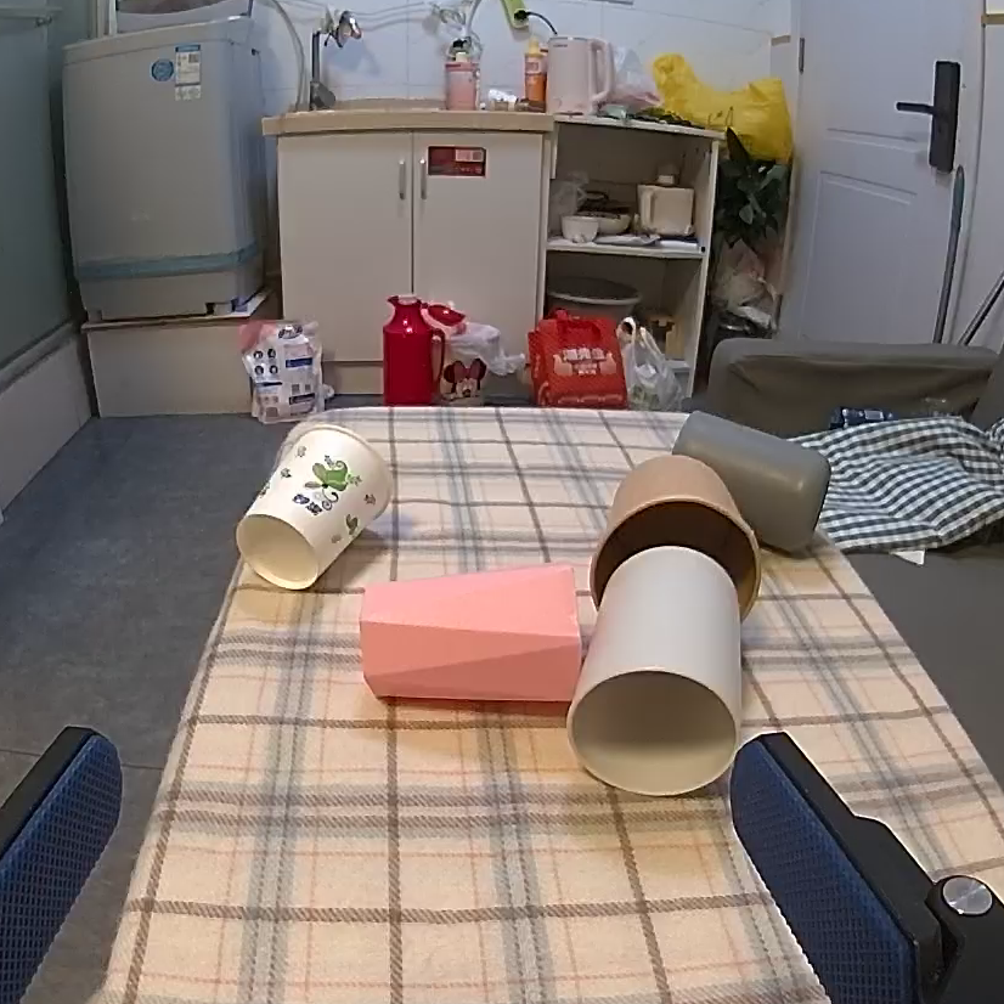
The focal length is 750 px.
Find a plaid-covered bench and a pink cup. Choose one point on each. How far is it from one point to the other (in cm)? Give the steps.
Plaid-covered bench: at (452, 970), depth ≈ 22.8 cm
Pink cup: at (468, 638), depth ≈ 31.8 cm
Difference in the image plane ≈ 10.7 cm
Depth difference = 31.8 - 22.8 = 9.0 cm
Distance = √(difference in the image plane² + depth difference²) = √(10.7² + 9.0²) = 14.0 cm
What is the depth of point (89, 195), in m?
1.701
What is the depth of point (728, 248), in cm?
202.9
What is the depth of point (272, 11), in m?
1.849
